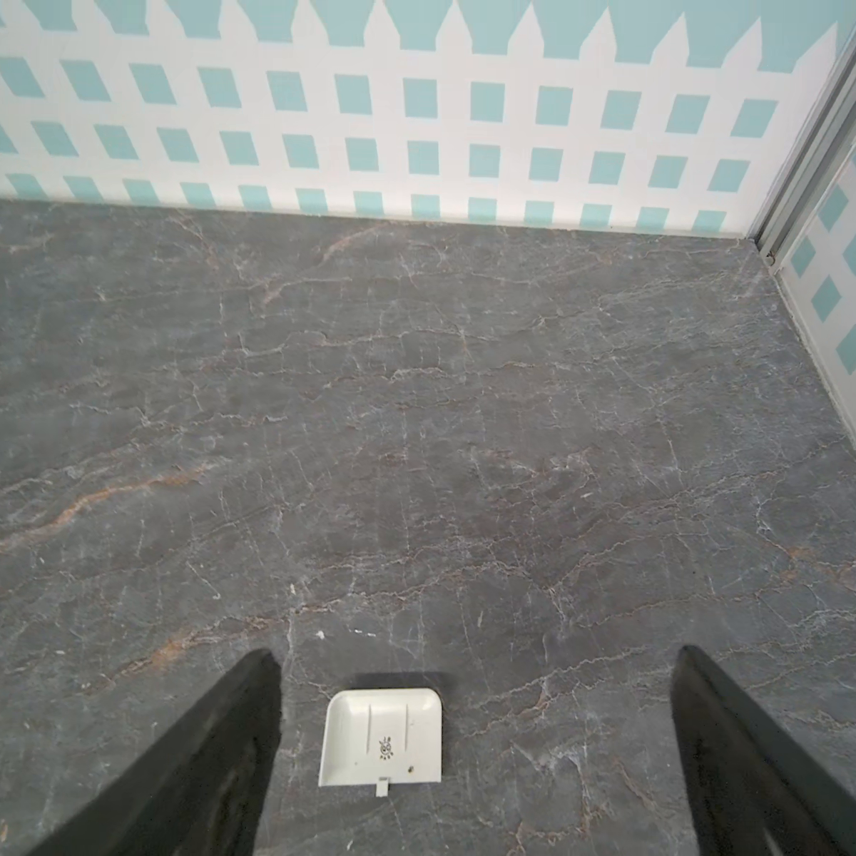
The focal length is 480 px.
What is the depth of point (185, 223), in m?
0.457
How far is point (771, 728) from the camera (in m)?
0.074
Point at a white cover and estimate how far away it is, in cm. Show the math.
Pixel: (381, 733)
Edges: (323, 742), (442, 742)
Apparent span = 442 - 323 = 119 px
True span: about 5.6 cm
Depth = focal length * true span / apparent span = 480 * 5.6 / 119 = 22.6 cm
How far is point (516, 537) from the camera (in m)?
0.293
